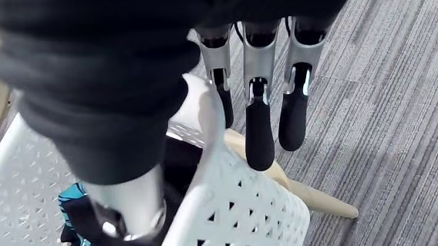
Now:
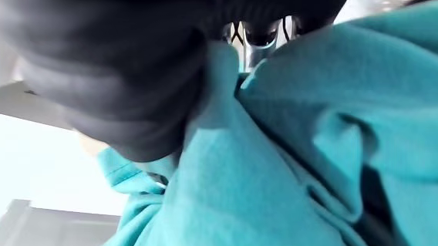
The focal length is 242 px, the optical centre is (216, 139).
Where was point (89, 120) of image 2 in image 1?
moved
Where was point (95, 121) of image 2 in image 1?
moved
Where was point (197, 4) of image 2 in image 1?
on the gripper
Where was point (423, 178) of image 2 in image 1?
out of view
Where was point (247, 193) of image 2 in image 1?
out of view
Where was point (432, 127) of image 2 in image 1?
out of view
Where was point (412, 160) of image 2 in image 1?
out of view
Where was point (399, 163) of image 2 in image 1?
out of view
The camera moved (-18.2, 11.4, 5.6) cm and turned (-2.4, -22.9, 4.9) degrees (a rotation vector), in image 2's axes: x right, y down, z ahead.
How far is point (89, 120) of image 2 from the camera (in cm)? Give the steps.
Same point in image 1: it moved, so can't triangulate
Estimated depth: about 7.1 cm
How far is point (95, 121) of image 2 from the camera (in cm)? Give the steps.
Same point in image 1: it moved, so can't triangulate
Estimated depth: about 7.1 cm
